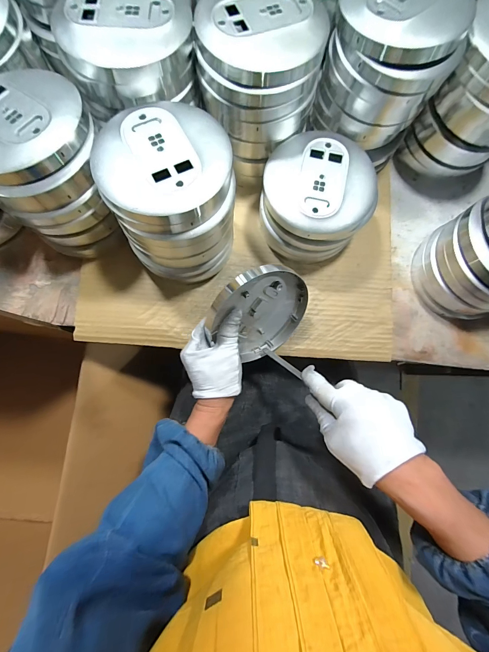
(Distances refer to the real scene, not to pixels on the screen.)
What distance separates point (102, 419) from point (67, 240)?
0.297 metres

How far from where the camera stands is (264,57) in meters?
0.305

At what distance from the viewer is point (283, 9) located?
298 mm

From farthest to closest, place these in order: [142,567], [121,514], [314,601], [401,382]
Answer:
1. [401,382]
2. [121,514]
3. [142,567]
4. [314,601]

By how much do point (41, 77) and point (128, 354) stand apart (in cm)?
38.8

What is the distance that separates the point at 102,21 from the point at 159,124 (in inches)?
4.28

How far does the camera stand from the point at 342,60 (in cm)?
33.1

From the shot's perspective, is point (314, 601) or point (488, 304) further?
point (488, 304)

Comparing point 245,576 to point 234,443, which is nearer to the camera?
point 245,576

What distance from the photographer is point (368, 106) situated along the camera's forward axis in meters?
0.358

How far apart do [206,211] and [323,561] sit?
34.0 cm

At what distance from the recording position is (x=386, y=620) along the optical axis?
191mm

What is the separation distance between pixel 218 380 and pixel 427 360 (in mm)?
308

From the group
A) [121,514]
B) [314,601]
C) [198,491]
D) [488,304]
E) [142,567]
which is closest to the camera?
[314,601]

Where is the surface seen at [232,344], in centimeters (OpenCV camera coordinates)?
(-1.5, 2.2, 35.1)

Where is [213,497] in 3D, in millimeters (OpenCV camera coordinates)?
(-39, 215, 372)

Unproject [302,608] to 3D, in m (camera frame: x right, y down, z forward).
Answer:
(0.040, 0.193, 0.203)

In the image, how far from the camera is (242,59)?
303 millimetres

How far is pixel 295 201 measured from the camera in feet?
1.135

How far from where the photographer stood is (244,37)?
293 millimetres

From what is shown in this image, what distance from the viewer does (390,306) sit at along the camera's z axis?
0.431m

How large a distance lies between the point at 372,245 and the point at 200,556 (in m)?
0.456

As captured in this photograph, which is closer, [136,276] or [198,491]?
[198,491]
